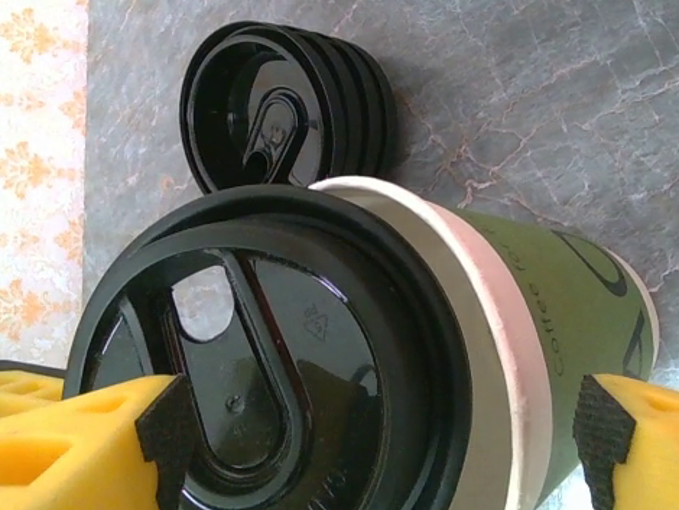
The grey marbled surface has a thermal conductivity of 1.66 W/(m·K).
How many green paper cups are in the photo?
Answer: There is one green paper cup.
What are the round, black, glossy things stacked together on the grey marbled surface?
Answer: They are plastic lids for disposable cups.
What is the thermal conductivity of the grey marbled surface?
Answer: 1.66 W/(m·K)
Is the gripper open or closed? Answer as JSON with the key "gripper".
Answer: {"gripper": "open"}
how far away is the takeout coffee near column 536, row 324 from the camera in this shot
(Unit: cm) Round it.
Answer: 10 cm.
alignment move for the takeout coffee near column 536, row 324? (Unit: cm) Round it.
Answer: The move is 3 cm to the right and 0 cm up.
